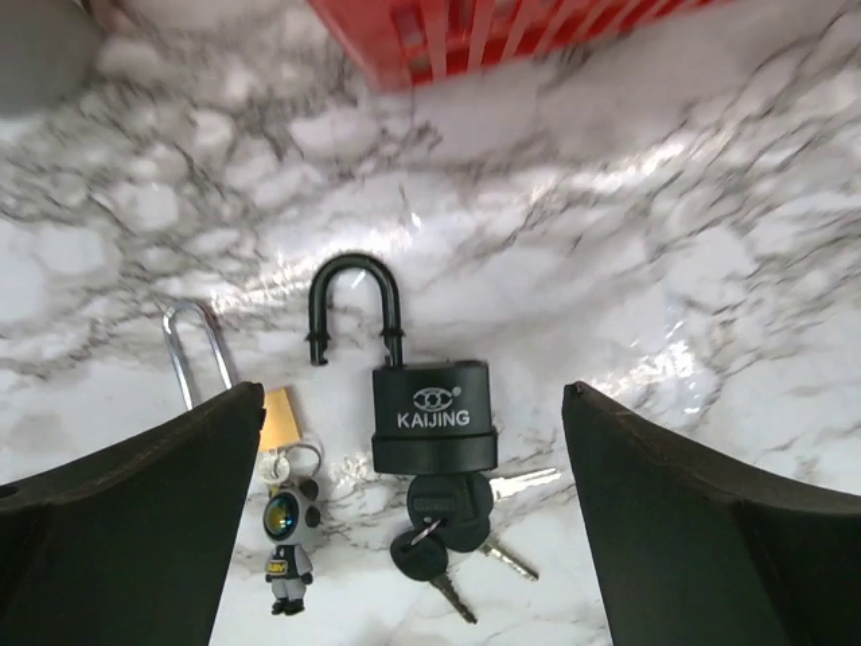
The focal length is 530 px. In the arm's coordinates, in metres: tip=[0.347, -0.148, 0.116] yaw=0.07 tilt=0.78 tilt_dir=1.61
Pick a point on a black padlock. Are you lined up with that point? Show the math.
Black padlock: pixel (432, 407)
Going straight down, the gripper lands at: (415, 347)
Offset right in the picture ≈ 0.007 m
Offset up in the picture ≈ -0.023 m
Picture right, in the arm's axes = (cos(yaw), sin(yaw)) = (cos(0.07), sin(0.07)) = (0.998, 0.070)
Picture up, in the arm's axes = (-sin(yaw), cos(yaw)) = (-0.070, 0.998)
Move = offset right * picture right + offset up * picture up = 0.007 * (0.998, 0.070) + (-0.023) * (-0.070, 0.998) = (0.009, -0.022) m
Target = tip + move = (0.347, -0.148) + (0.009, -0.022) = (0.356, -0.170) m
Length of the move = sqrt(0.009^2 + (-0.022)^2) = 0.024 m
Lined up (within 0.02 m)? 0.024 >= 0.02, so no
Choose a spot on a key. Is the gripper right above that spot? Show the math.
Key: pixel (420, 555)
Going straight down, the gripper lands at: (415, 347)
Offset right in the picture ≈ 0.002 m
Offset up in the picture ≈ -0.102 m
Picture right, in the arm's axes = (cos(yaw), sin(yaw)) = (cos(0.07), sin(0.07)) = (0.998, 0.070)
Picture up, in the arm's axes = (-sin(yaw), cos(yaw)) = (-0.070, 0.998)
Move = offset right * picture right + offset up * picture up = 0.002 * (0.998, 0.070) + (-0.102) * (-0.070, 0.998) = (0.009, -0.102) m
Target = tip + move = (0.347, -0.148) + (0.009, -0.102) = (0.356, -0.250) m
Length of the move = sqrt(0.009^2 + (-0.102)^2) = 0.102 m
Lined up (within 0.02 m)? 0.102 >= 0.02, so no
